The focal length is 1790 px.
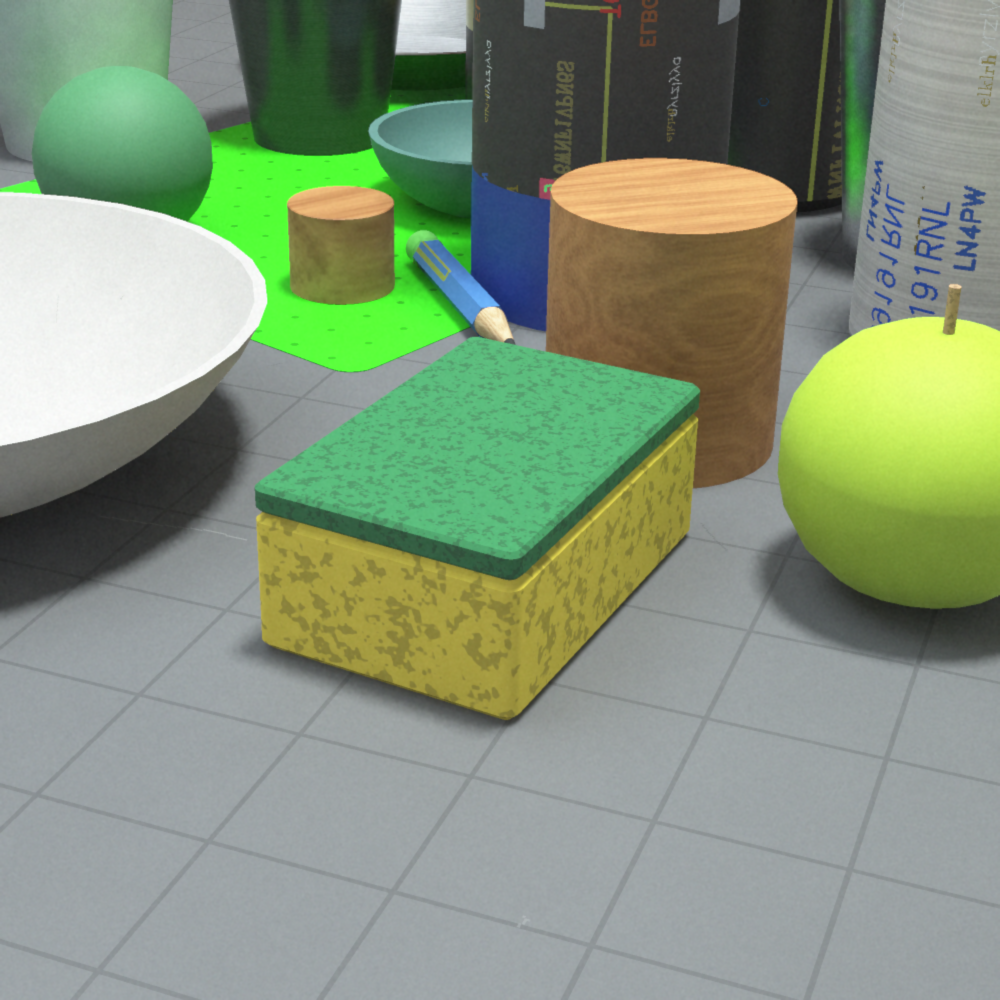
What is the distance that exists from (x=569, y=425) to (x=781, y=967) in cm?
13.2

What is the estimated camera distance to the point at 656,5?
478 millimetres

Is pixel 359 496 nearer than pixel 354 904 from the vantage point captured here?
No

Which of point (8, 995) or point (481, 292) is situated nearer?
point (8, 995)

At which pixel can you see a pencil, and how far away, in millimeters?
(458, 287), 527 millimeters

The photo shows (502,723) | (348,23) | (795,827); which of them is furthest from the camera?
(348,23)

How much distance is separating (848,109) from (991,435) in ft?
0.76

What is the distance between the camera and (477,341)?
16.41 inches

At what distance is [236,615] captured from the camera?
378mm

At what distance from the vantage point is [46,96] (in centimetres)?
64.5

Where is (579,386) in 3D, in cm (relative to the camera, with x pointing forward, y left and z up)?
(39.5, -1.8, 2.5)

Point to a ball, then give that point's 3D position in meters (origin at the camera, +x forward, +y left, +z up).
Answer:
(124,143), at (0.545, 0.115, 0.109)

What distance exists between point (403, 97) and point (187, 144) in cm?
21.4

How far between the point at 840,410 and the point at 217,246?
18.4cm

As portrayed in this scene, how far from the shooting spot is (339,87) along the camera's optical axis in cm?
66.2

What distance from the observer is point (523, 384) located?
39.5 cm

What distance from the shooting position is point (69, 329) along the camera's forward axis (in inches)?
19.14

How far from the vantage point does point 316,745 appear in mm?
337

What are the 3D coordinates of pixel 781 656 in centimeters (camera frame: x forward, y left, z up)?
(36.8, -5.8, -3.2)
